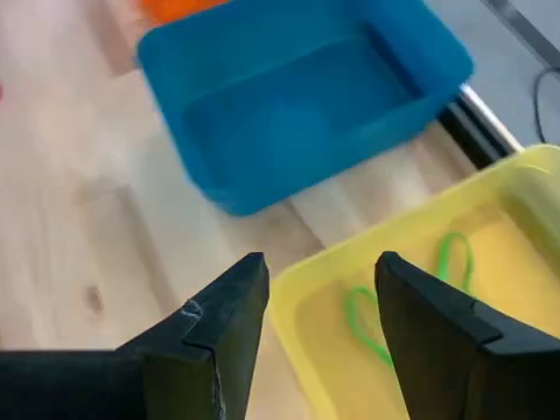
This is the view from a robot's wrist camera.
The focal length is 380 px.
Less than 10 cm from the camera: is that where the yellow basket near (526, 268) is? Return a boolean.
False
